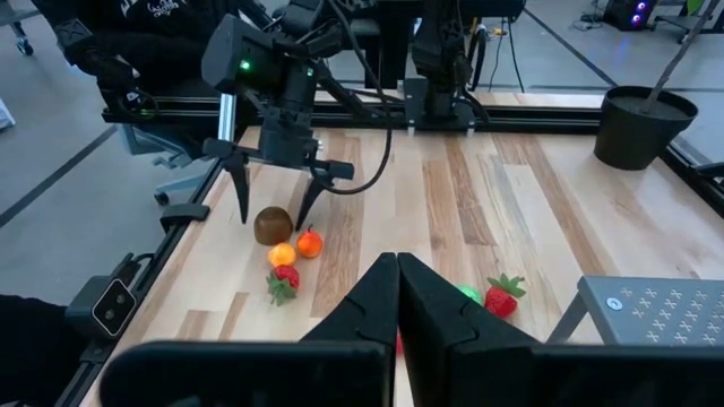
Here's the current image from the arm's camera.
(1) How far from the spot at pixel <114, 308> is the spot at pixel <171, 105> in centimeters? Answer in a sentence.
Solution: The spot at pixel <114, 308> lies at a distance from the spot at pixel <171, 105> of about 49.7 centimeters.
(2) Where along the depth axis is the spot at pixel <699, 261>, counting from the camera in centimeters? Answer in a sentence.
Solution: The range from the camera to the spot at pixel <699, 261> is 44.0 centimeters.
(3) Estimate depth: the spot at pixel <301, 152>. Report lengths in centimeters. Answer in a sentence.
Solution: Looking through the camera, the spot at pixel <301, 152> is about 43.8 centimeters away.
